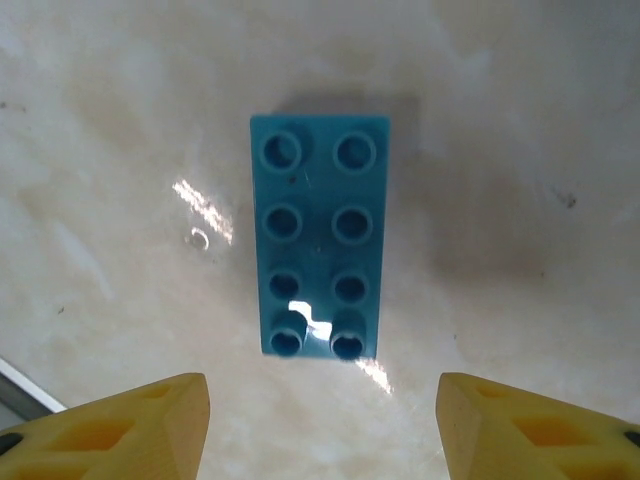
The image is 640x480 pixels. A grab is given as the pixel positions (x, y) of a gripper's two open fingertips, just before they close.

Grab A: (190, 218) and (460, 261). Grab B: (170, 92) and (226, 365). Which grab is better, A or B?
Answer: A

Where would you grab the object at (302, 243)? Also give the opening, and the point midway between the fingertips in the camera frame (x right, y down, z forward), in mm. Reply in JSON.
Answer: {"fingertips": [[229, 230], [421, 235]], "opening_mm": 53, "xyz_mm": [1, -3, 109]}

